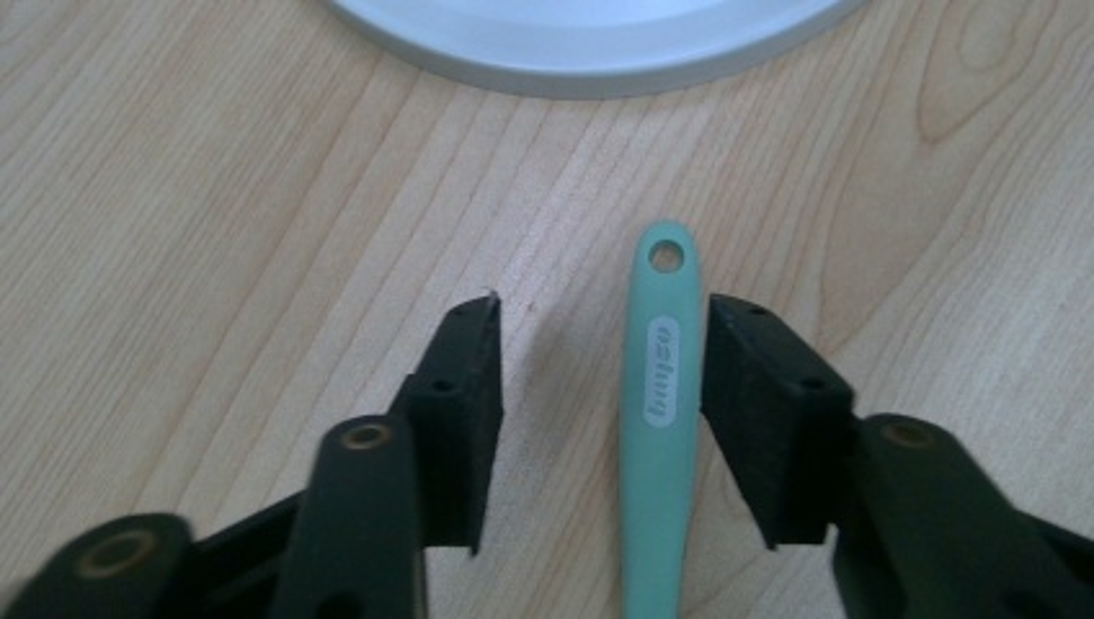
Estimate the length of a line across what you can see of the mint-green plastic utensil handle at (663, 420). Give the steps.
True span ≈ 1.7 cm
Edge pixels: (619, 418), (694, 422)
Span in the image = √((694 - 619)² + (422 - 418)²) = 75 px
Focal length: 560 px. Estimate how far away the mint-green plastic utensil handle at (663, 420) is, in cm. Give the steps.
Depth = focal length · true span / span in the image = 560 · 1.7 / 75 = 12.7 cm
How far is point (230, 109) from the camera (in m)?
0.148
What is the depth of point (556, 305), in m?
0.137
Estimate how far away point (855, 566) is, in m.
0.067
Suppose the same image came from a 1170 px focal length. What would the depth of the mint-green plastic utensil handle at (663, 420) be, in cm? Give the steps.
Depth = focal length · true span / span in the image = 1170 · 1.7 / 75 = 26.5 cm
